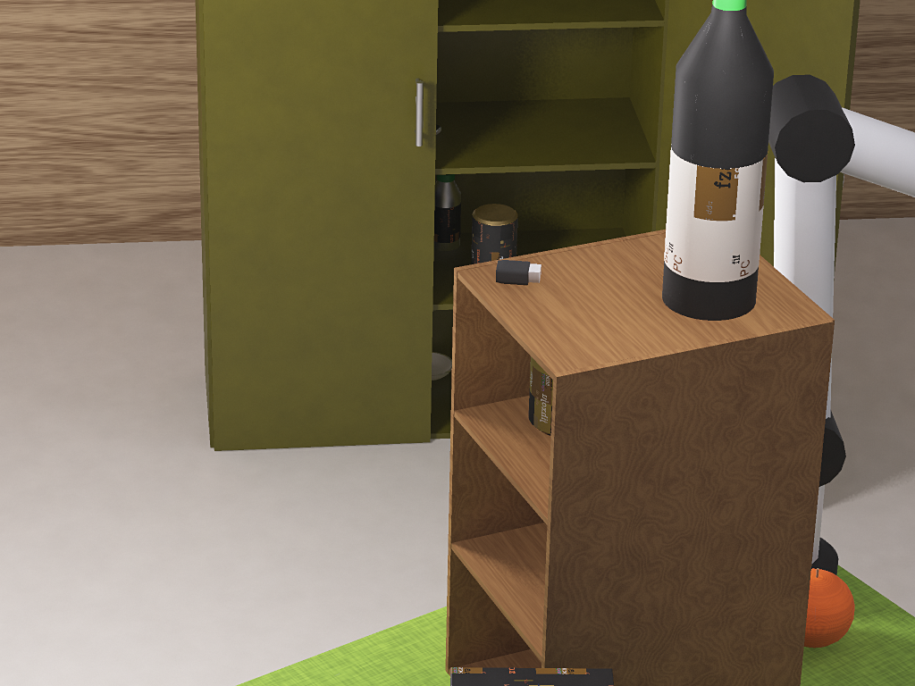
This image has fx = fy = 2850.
### Depth of the spot at pixel (202, 320) from the viewer? Round it. Write numbers in words.
Seventeen feet

### Where along the depth axis is the plug at (517, 272), counting from the camera? Round it. Write numbers in words.
Nine feet

### Between the spot at pixel (515, 640) and the bottle at (717, 169), how far is it? Round it. Write numbers in words.
Two feet

### Between the bottle at (717, 169) and the spot at pixel (515, 640), which is nearer the lens?
The bottle at (717, 169)

### Where along the depth axis is the spot at pixel (591, 288), counting from the camera? Round it. Write numbers in words.
Nine feet

### At what distance from the camera does the spot at pixel (744, 430) appear? Round it. Write numbers in words.
Nine feet

### Could you check if the spot at pixel (200, 37) is closer to the camera than 22 feet? Write 1 for yes and 0 for no.
1

